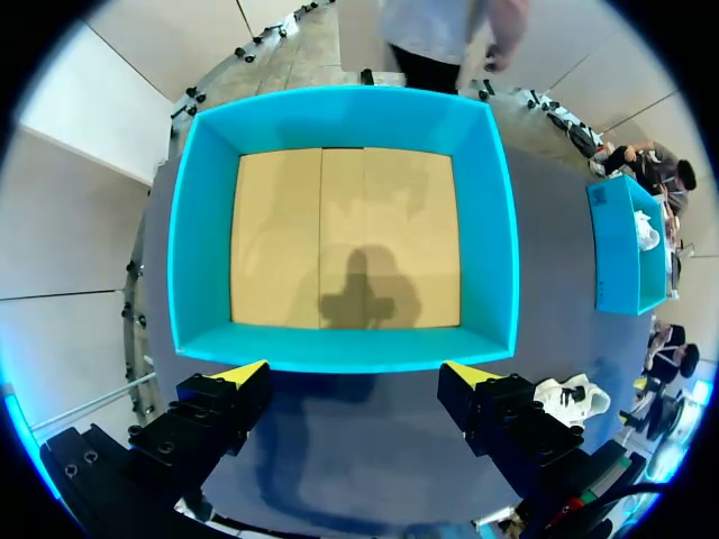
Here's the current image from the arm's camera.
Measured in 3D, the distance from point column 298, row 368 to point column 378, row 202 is 25.1 centimetres.
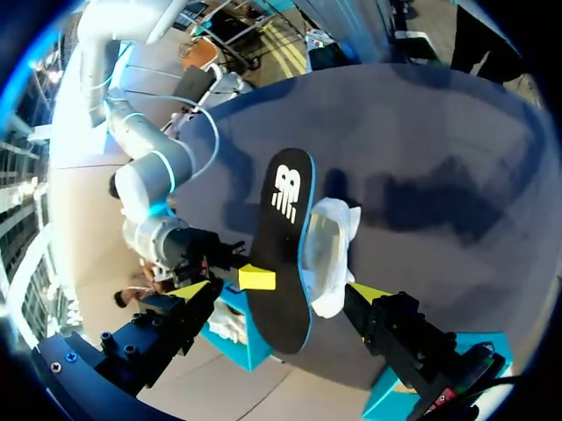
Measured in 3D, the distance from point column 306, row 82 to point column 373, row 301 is 52.8 centimetres.
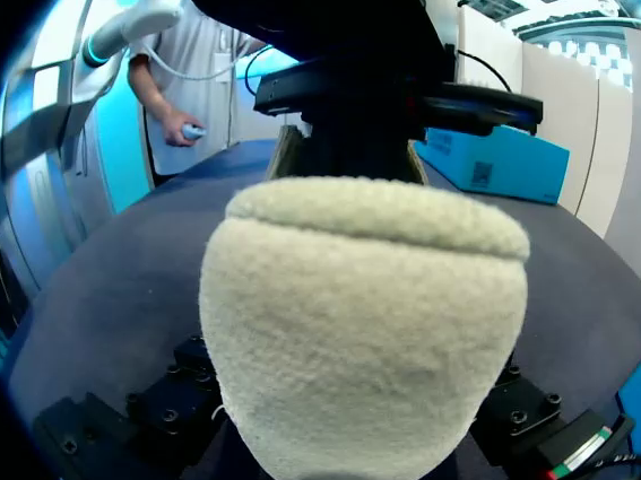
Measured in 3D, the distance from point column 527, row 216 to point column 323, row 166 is 40.3 centimetres.
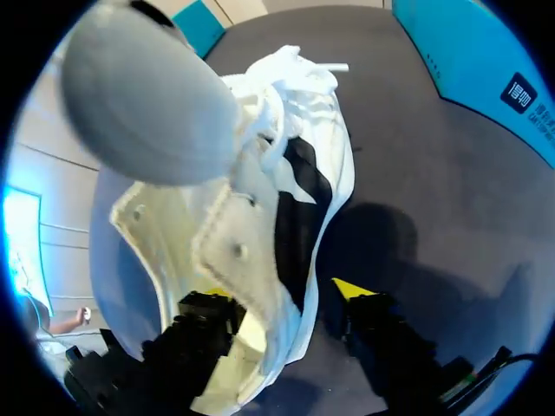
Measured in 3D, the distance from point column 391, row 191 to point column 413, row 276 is 7.3 centimetres.
